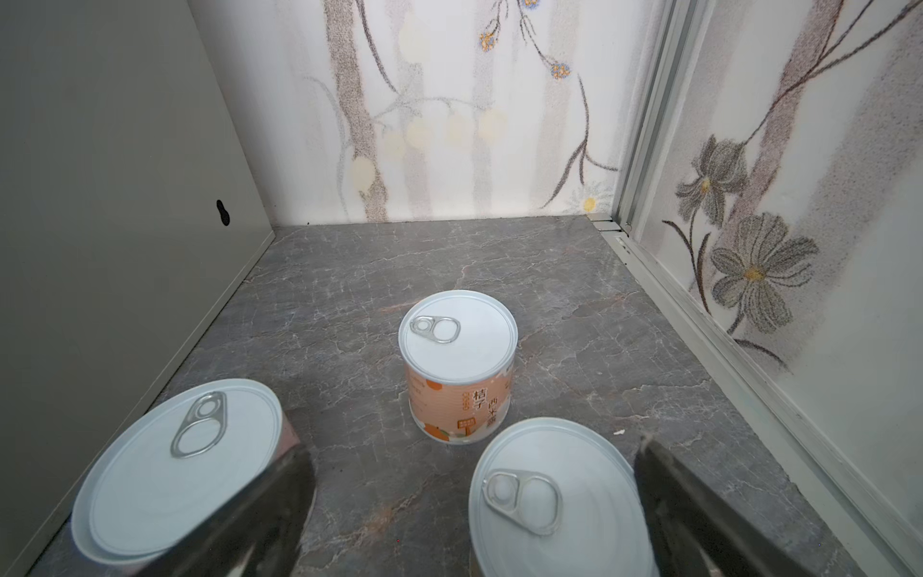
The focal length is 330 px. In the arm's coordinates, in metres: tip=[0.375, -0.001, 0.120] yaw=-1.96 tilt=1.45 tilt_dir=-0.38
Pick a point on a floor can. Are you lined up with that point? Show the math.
Floor can: at (555, 515)
Where the gripper would land if lowered straight down: (473, 540)
Offset right in the image ≈ 0.033 m
Offset up in the image ≈ 0.008 m
Image right, in the arm's axes = (cos(yaw), sin(yaw)) = (cos(-1.96), sin(-1.96)) = (-0.379, -0.925)
Image up, in the arm's axes = (-sin(yaw), cos(yaw)) = (0.925, -0.379)
Move = offset right * image right + offset up * image up = 0.033 * (-0.379, -0.925) + 0.008 * (0.925, -0.379) = (-0.005, -0.034) m
Goal = tip + move = (0.375, -0.001) + (-0.005, -0.034) = (0.370, -0.035) m
Distance to move = sqrt((-0.005)^2 + (-0.034)^2) = 0.034 m
Lined up (within 0.02 m)? 0.034 >= 0.02, so no
